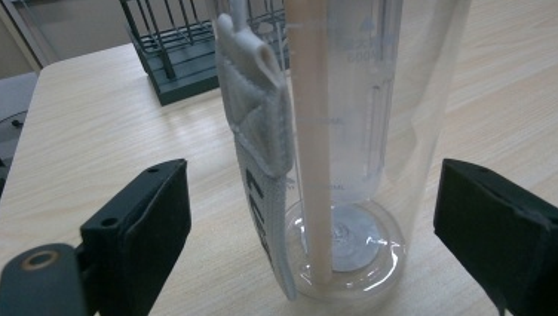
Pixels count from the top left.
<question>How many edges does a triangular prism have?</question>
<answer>Nine edges</answer>
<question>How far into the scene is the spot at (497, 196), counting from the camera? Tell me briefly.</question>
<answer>7.5 cm from the camera.</answer>
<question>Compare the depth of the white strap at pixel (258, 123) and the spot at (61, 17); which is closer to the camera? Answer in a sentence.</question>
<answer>Pretty sure it's the white strap at pixel (258, 123).</answer>
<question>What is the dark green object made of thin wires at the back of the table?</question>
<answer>A wire basket or rack</answer>
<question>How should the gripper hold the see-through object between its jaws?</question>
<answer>Grip its sides gently and keep it upright so the things inside don't fall out.</answer>
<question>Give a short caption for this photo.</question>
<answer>Black gripper around a clear cylinder</answer>
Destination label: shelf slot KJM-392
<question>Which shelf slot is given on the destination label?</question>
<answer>The label gives shelf slot KJM-392.</answer>
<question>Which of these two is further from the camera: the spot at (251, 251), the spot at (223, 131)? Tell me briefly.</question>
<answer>the spot at (223, 131)</answer>
